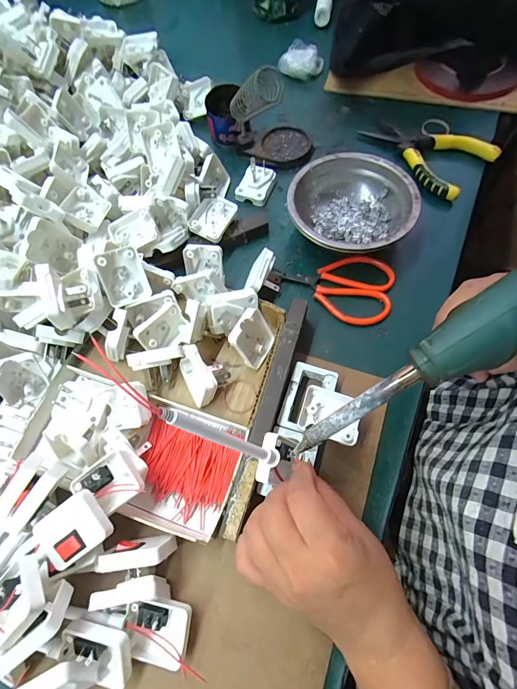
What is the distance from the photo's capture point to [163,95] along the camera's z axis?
467 millimetres

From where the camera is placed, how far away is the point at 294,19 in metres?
0.54

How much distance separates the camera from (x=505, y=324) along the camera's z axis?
196 mm

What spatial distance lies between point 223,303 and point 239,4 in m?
0.63

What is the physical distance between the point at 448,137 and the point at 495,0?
13.8 cm

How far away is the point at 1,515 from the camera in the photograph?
0.24 meters

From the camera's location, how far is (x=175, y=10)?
0.66 metres

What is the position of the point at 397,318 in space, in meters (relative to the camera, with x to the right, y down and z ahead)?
(0.137, -0.025, 0.348)

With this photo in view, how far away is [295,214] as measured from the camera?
1.164ft

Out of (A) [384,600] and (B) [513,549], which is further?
(A) [384,600]

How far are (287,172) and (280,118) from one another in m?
0.09

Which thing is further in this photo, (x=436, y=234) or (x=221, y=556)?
(x=436, y=234)

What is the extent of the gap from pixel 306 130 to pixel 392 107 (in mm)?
115

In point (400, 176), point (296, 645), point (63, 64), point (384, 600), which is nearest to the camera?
point (384, 600)

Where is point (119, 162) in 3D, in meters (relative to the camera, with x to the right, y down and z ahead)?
(-0.160, -0.208, 0.410)

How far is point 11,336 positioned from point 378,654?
15.17 inches

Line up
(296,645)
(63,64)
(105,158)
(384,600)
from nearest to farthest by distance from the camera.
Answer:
1. (384,600)
2. (296,645)
3. (105,158)
4. (63,64)

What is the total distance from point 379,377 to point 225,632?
0.787 feet

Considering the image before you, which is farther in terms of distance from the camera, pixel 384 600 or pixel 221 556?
pixel 221 556

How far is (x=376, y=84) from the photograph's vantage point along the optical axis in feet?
1.54

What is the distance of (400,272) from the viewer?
14.40 inches

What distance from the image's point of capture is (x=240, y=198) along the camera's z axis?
0.42m

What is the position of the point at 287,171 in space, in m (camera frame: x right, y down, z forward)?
(0.035, -0.212, 0.442)
